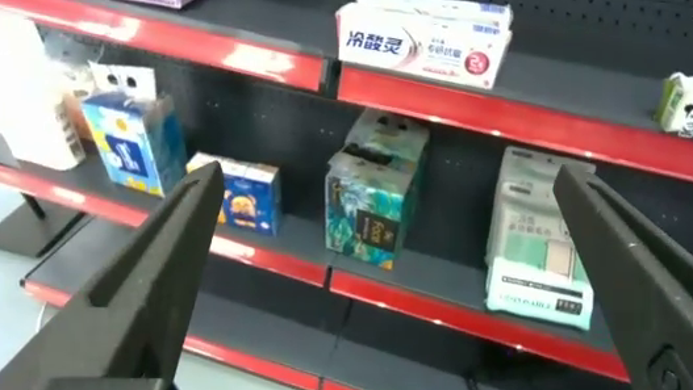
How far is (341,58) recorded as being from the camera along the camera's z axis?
1.730 ft

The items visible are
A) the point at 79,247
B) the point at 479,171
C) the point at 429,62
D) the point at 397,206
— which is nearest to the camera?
the point at 429,62

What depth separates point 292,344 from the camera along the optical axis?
3.560 ft

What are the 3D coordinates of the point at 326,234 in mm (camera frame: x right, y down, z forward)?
(-36, 75, 798)

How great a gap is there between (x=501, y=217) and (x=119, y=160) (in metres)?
0.76

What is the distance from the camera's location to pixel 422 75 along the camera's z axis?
0.51 meters

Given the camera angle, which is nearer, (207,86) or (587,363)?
(587,363)

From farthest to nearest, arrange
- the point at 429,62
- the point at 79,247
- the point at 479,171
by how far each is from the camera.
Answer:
the point at 79,247 > the point at 479,171 > the point at 429,62

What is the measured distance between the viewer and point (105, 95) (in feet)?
2.69

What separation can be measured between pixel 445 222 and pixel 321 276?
0.28m

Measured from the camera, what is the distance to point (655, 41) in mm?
643

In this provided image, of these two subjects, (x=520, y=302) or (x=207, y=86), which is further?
(x=207, y=86)

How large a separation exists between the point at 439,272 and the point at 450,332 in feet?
1.30

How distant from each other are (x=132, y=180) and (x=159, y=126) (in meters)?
0.15

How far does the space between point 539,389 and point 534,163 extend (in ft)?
1.89

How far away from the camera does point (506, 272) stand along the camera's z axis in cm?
73.8

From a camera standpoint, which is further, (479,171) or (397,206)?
(479,171)

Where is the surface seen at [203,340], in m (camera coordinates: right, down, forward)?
(-0.361, 0.370, 1.089)

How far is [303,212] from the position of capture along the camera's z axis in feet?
2.97

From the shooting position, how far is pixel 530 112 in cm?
47.4

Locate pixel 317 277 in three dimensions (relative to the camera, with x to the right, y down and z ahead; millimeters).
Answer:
(-54, 157, 809)

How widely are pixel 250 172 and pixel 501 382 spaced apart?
0.79m

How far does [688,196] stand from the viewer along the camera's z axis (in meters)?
0.80
